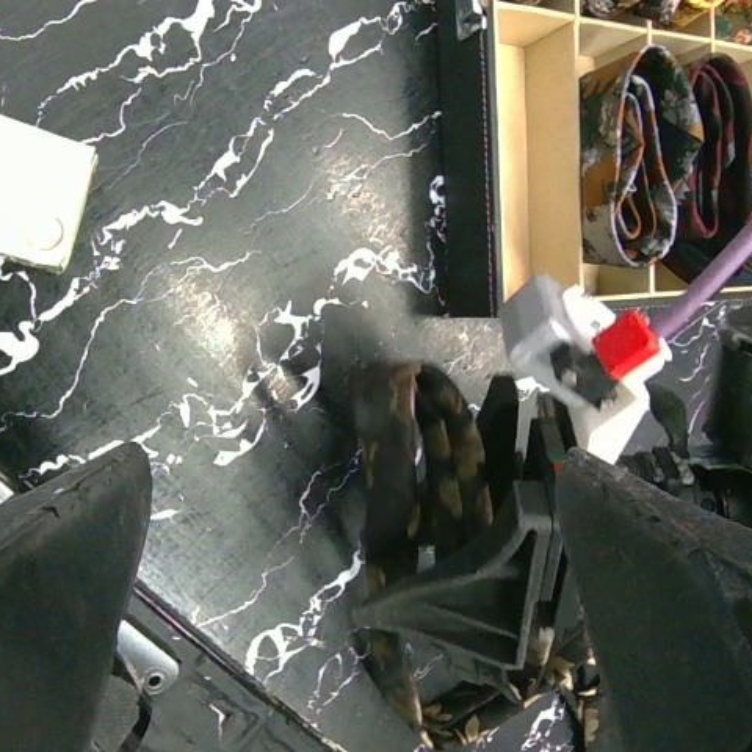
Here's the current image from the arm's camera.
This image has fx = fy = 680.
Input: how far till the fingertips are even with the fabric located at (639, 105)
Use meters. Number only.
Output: 0.281
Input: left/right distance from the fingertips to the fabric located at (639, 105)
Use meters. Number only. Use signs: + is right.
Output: 0.159
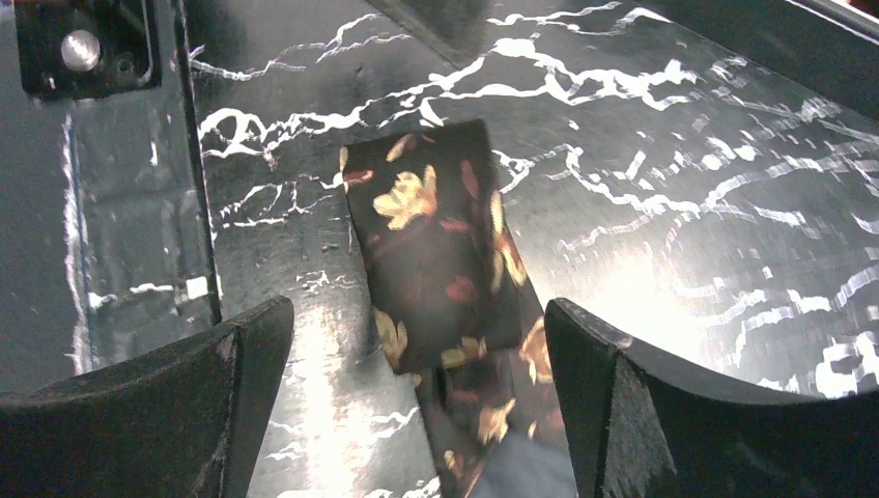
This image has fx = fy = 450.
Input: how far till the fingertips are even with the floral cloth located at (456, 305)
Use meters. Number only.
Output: 0.016
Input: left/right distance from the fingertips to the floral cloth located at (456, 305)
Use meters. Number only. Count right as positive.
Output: 0.015
